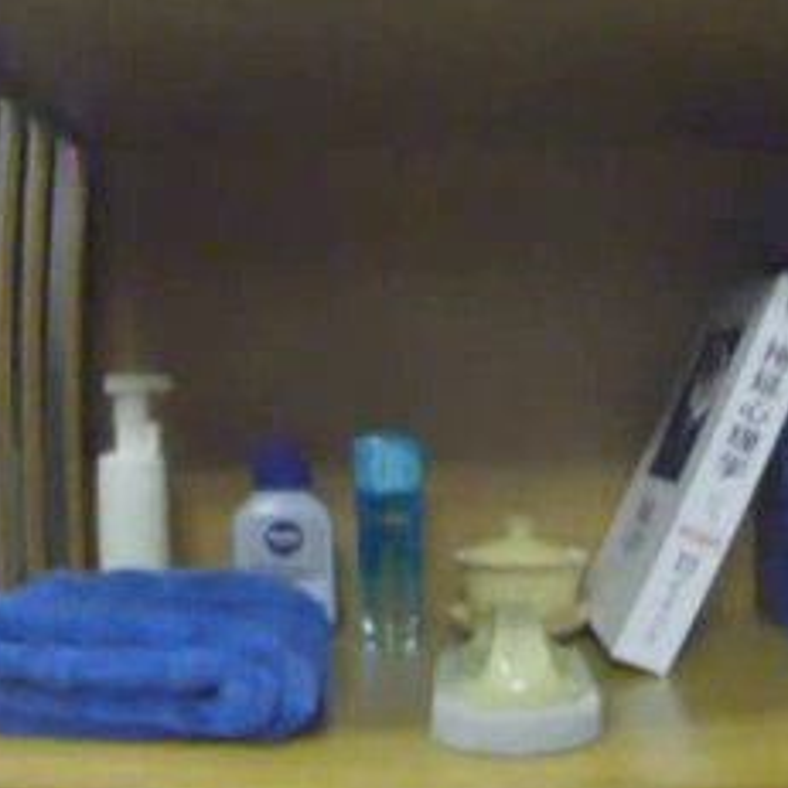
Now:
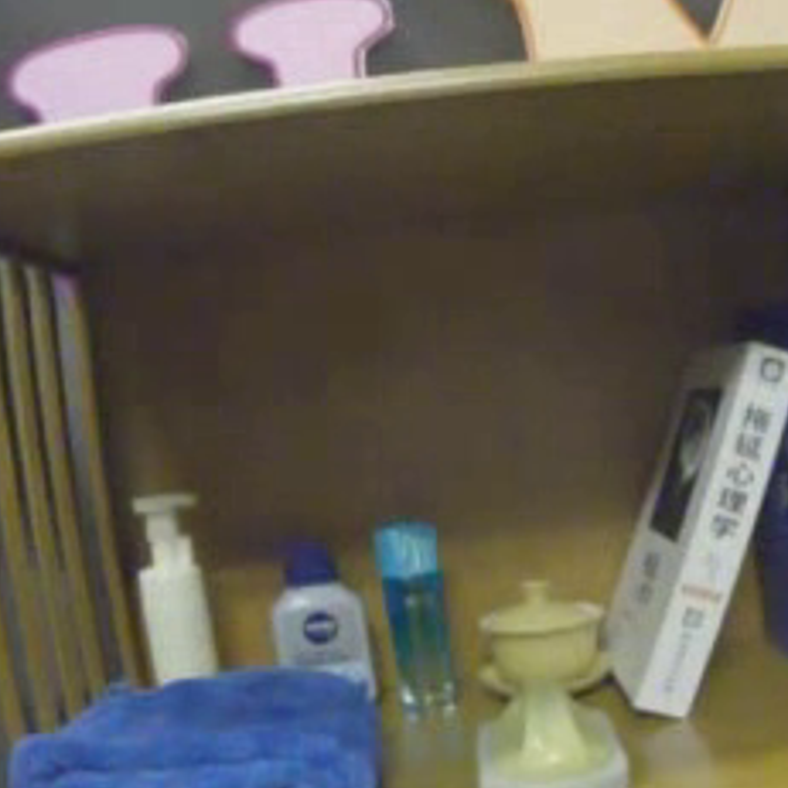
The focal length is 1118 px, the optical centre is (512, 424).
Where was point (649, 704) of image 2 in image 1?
[628, 655]
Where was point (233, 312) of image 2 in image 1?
[239, 207]
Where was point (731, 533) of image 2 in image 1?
[738, 476]
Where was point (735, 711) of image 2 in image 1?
[718, 674]
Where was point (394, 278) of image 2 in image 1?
[412, 189]
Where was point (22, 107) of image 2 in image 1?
out of view
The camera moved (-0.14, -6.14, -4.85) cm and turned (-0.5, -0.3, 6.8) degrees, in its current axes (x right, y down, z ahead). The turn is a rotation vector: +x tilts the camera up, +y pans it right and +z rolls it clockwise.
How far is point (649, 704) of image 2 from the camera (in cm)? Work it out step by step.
Same point in image 1: (628, 655)
Lens distortion: too large to triangulate
Depth ~ 63.7 cm
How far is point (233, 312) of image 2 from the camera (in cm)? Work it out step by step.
Same point in image 1: (239, 207)
Lens distortion: too large to triangulate
Depth ~ 78.5 cm
